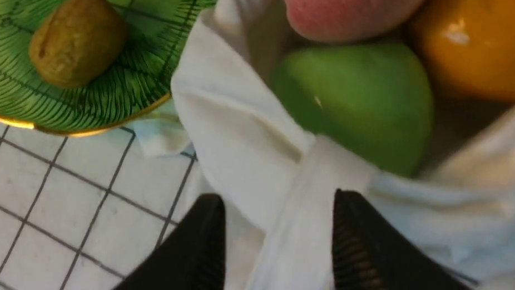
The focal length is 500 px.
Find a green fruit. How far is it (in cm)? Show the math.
Position in the image: (352, 90)
Edges: (290, 53), (432, 127)
Apparent size = √((432 - 290)² + (127 - 53)²) = 160 px
Real size ≈ 7.4 cm
Depth = focal length · real size / apparent size = 500 · 7.4 / 160 = 23.1 cm
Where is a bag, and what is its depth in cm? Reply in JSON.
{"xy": [275, 168], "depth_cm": 20.3}
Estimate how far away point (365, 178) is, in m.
0.181
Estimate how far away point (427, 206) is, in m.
0.187
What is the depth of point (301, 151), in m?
0.195
